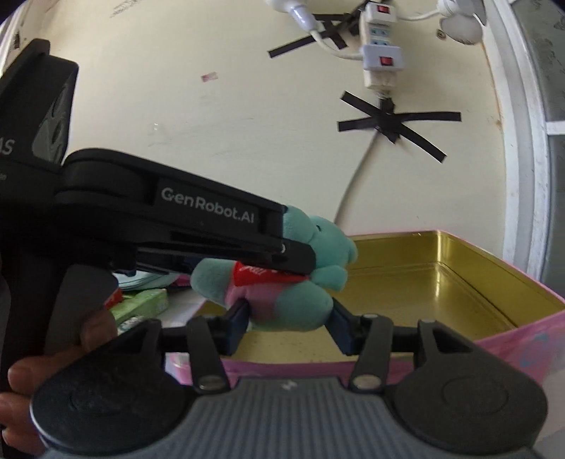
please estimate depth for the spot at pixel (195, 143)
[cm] Depth: 45.2 cm.
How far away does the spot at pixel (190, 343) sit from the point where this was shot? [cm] The camera is 7.4 cm from the spot at pixel (190, 343).
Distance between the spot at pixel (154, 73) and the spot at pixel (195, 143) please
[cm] Roughly 20.7 cm in a straight line.
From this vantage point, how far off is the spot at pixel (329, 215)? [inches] That's 17.9 in.
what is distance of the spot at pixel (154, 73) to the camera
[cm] The camera is 41.9 cm from the spot at pixel (154, 73).
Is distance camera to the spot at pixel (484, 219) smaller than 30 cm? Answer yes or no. no
